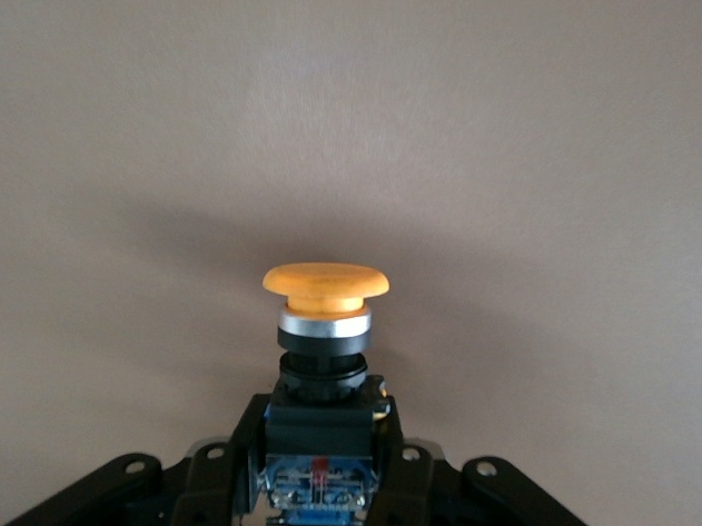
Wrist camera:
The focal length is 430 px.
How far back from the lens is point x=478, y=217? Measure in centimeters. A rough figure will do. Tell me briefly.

Point x=478, y=217 lies at roughly 20 cm from the camera.

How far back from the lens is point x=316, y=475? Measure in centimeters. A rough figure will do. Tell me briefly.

Point x=316, y=475 lies at roughly 13 cm from the camera.

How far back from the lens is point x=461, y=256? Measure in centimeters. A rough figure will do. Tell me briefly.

Point x=461, y=256 lies at roughly 21 cm from the camera.

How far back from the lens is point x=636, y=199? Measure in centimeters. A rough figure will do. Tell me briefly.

Point x=636, y=199 lies at roughly 20 cm from the camera.

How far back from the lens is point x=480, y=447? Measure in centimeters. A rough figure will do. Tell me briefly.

Point x=480, y=447 lies at roughly 23 cm from the camera.

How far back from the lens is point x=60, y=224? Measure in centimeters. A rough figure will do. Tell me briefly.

Point x=60, y=224 lies at roughly 21 cm from the camera.

